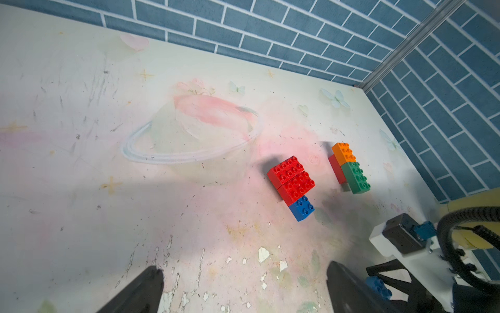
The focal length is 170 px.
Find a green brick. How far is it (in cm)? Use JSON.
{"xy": [355, 177], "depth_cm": 36.1}
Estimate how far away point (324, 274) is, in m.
0.28
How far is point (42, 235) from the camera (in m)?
0.19
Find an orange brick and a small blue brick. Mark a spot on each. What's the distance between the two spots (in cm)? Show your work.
Orange brick: pixel (343, 153), depth: about 38.2 cm
Small blue brick: pixel (301, 207), depth: about 29.3 cm
Gap in the image plane: about 15.1 cm
Depth gap = 38.2 - 29.3 = 8.9 cm
Distance = sqrt(gap in the image plane^2 + depth gap^2) = sqrt(15.1^2 + 8.9^2) = 17.5 cm
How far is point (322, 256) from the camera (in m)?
0.30
